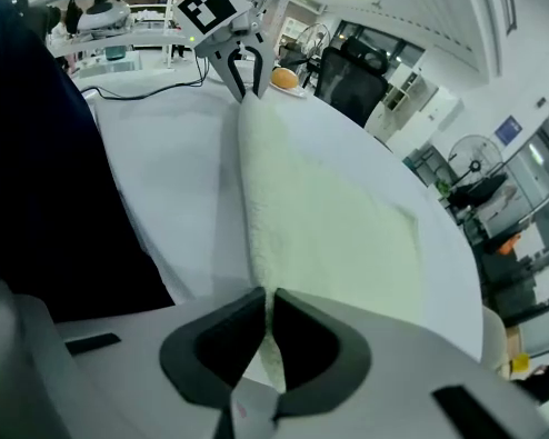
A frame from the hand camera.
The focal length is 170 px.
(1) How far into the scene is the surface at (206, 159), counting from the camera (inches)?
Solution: Approx. 8.1 inches
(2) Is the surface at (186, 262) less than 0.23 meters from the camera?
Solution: Yep
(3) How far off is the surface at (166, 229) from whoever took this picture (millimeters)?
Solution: Approx. 145 millimeters
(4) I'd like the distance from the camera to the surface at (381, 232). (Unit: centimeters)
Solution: Approx. 22.3 centimeters
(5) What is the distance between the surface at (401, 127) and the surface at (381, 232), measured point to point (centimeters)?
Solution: Approx. 337.9 centimeters
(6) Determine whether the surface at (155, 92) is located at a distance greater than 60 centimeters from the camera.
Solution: Nope
